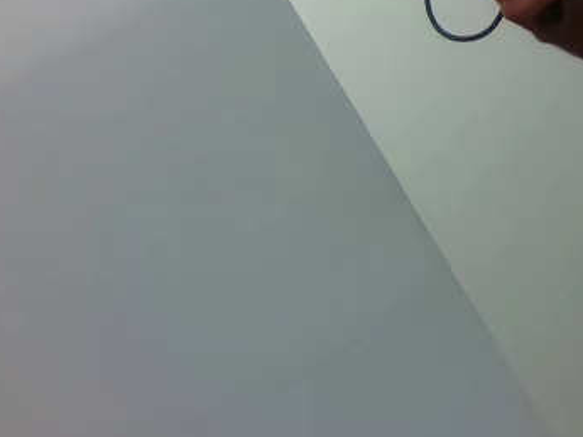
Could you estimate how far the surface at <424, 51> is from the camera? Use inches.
74.1 inches.

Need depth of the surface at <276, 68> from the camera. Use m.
0.782 metres.

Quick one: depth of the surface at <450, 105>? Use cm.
186.9 centimetres.

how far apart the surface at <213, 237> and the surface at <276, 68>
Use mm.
138 millimetres.

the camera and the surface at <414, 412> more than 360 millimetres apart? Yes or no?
Yes.

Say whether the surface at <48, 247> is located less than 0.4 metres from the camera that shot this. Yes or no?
No.

